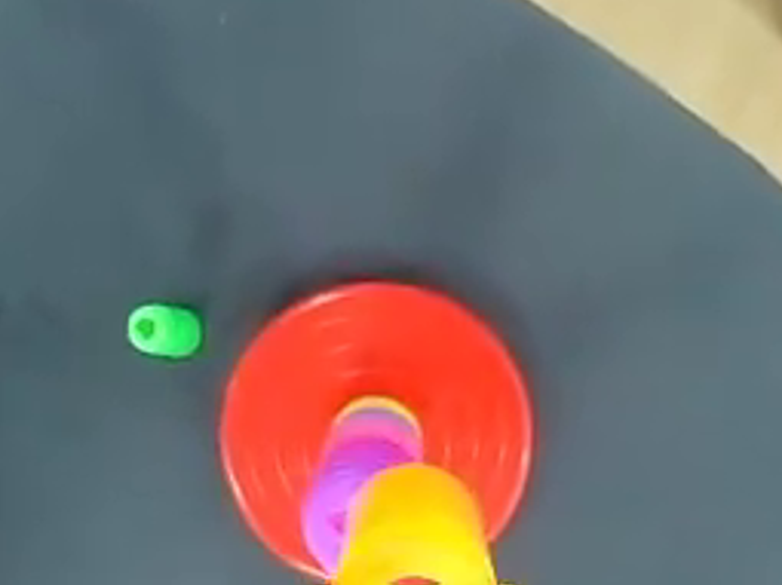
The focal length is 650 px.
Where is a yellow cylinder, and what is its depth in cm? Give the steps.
Position in the image: (415, 574)
Endpoints: (335, 574), (492, 574)
Size in the image = 492 - 335 = 157 px
True size ≈ 3.2 cm
Depth = focal length · true size / size in the image = 650 · 3.2 / 157 = 13.2 cm
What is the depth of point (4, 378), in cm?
35.0
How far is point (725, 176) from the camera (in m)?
0.384
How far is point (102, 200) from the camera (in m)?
0.357
